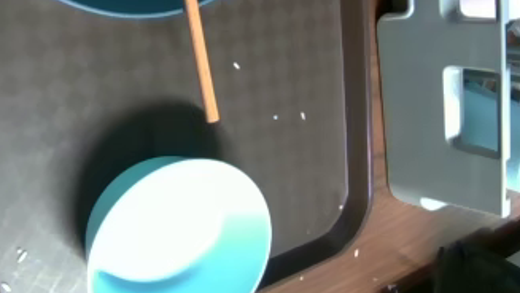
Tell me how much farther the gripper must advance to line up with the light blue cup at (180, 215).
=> 8.0 inches
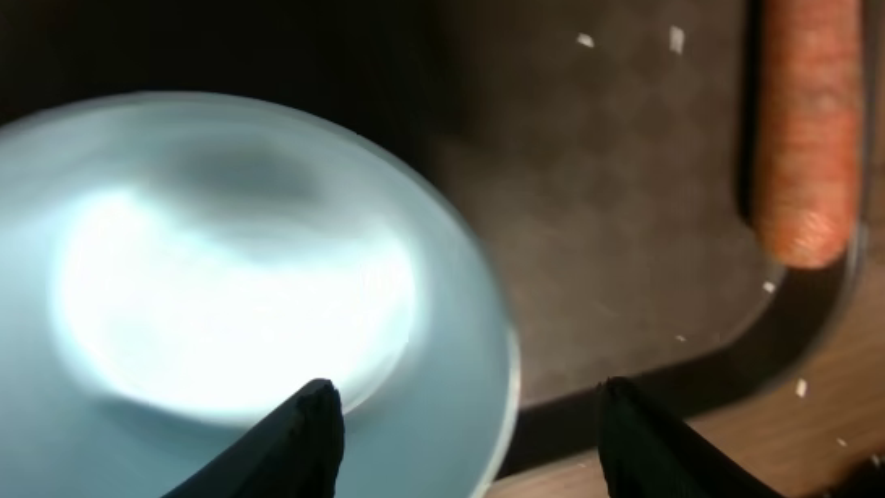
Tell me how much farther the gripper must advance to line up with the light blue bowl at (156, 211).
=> 1.6 inches
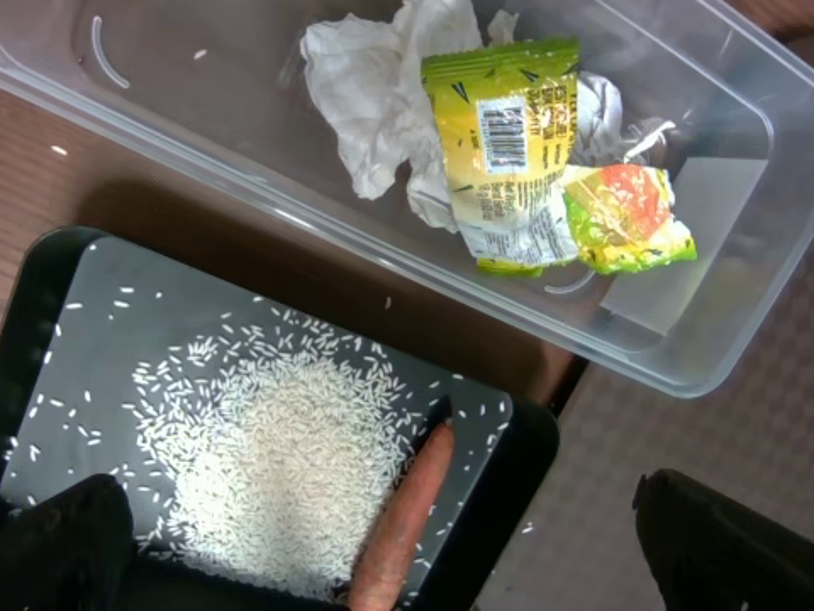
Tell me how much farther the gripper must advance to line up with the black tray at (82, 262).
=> 7.0 inches
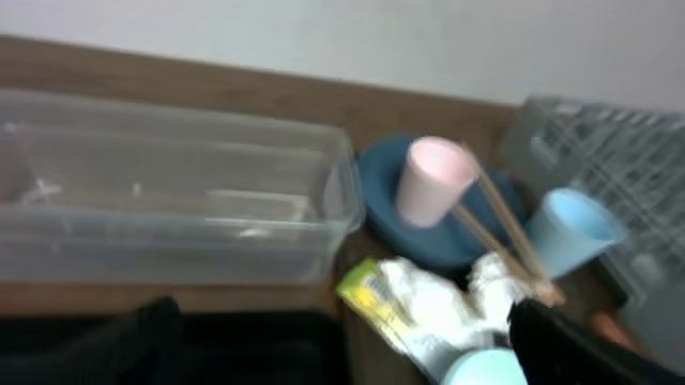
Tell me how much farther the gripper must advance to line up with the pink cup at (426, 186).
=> 9.8 inches
